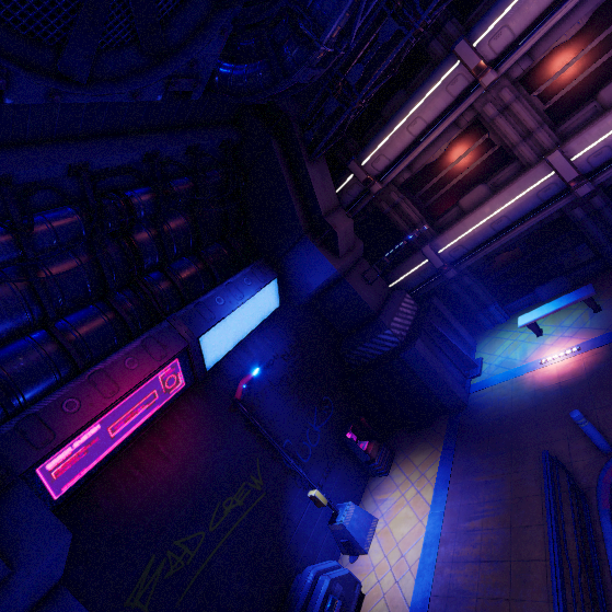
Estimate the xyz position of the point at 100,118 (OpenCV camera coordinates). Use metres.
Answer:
(-4.55, -4.16, 7.60)

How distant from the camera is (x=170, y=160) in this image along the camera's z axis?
9.91 metres

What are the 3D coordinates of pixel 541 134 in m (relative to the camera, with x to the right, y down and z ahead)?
(7.79, -5.71, 11.31)

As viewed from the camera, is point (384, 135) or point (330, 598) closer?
point (330, 598)

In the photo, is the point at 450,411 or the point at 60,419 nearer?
the point at 60,419

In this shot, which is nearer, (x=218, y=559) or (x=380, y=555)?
(x=218, y=559)

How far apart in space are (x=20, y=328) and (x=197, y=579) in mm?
7107

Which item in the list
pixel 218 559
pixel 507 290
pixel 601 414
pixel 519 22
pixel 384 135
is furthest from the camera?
pixel 507 290

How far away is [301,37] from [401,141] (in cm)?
742

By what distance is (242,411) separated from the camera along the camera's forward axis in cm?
1067

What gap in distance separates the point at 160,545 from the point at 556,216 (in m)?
15.8

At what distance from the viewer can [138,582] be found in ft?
26.3

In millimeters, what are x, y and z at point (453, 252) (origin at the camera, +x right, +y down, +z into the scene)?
(5885, -2161, 13826)

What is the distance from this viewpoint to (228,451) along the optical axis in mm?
10547

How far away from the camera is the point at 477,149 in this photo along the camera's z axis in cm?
1284

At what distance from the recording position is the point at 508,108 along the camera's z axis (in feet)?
38.1

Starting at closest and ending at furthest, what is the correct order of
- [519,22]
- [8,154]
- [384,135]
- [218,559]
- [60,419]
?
[8,154] → [60,419] → [218,559] → [519,22] → [384,135]

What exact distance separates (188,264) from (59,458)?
633 cm

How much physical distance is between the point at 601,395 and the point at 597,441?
5.85 feet

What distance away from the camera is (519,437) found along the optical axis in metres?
9.58

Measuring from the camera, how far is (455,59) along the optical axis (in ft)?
35.7

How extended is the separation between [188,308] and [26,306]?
3.98 metres

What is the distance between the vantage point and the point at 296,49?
661 centimetres
